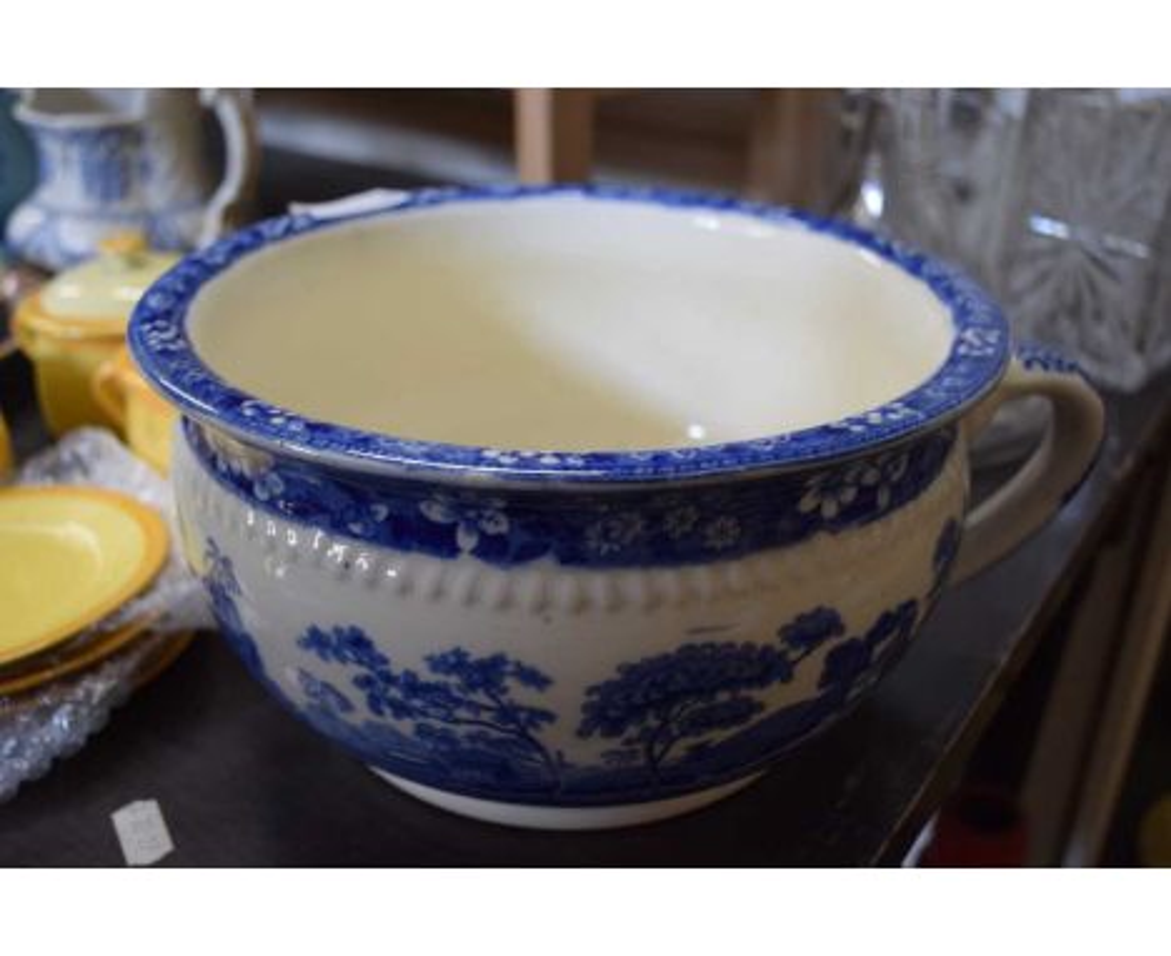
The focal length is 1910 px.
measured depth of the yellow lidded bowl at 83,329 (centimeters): 76.0
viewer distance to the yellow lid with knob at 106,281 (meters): 0.785
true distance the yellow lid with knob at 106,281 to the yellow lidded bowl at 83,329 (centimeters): 3.4
